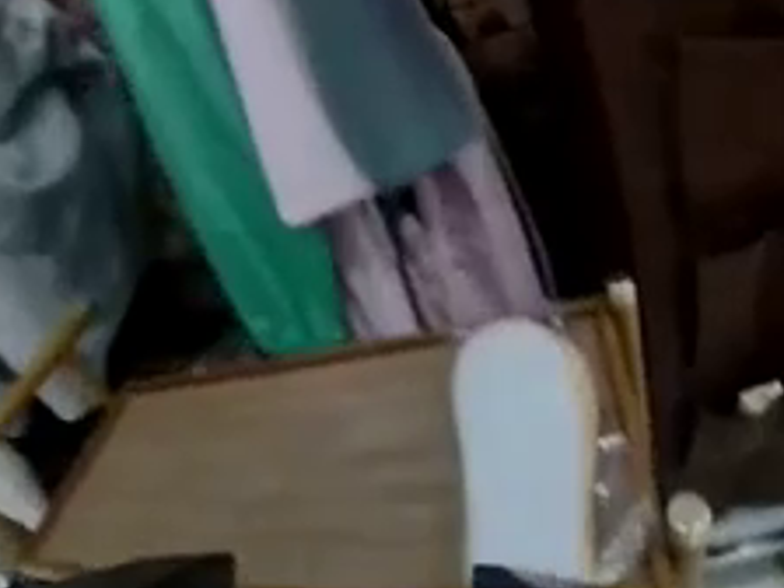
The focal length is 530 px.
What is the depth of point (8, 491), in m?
1.019
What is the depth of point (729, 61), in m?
0.314
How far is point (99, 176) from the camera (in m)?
0.859
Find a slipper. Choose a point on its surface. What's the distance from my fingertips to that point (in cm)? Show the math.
Where the fingertips would meet: at (329, 554), depth ≈ 10.7 cm
Slipper: at (519, 453), depth ≈ 37.5 cm
Ahead = object depth - fingertip depth = 37.5 - 10.7 = 26.8 cm
Right of the fingertips ≈ 12.4 cm
Down from the fingertips ≈ 5.6 cm
Distance = √(ahead² + right² + down²) = √(26.8² + 12.4² + 5.6²) = 30.1 cm
